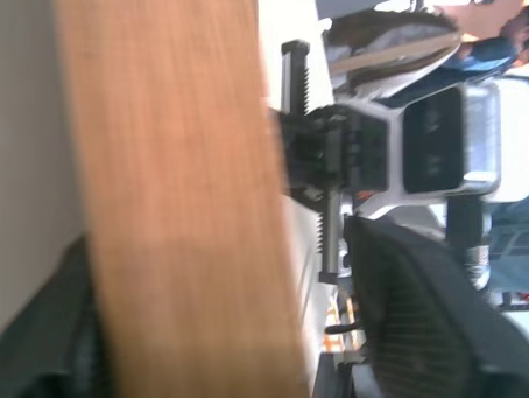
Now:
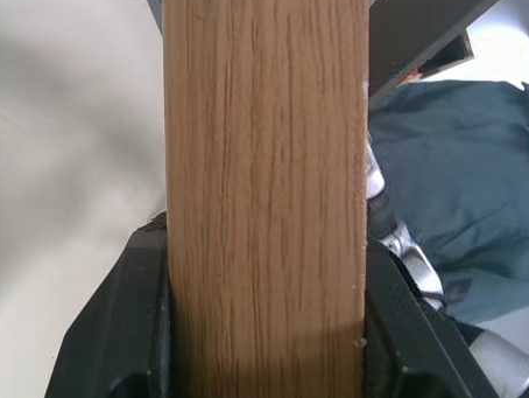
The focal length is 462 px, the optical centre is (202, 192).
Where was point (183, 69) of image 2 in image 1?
moved
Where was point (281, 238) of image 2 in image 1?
moved
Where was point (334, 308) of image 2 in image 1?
moved
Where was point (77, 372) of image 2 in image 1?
on the gripper
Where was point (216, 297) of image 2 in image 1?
moved
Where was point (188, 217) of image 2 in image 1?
moved
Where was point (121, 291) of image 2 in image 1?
on the gripper
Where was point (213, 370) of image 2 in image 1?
moved
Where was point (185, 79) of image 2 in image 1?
moved
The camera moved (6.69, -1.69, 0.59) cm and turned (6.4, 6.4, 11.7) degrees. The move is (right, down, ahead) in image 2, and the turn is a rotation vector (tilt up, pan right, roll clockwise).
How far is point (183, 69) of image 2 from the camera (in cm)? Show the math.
Same point in image 1: it moved, so can't triangulate
Depth by eye ≈ 6.9 cm
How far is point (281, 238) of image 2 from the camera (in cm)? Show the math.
Same point in image 1: it moved, so can't triangulate
Depth by eye ≈ 6.5 cm
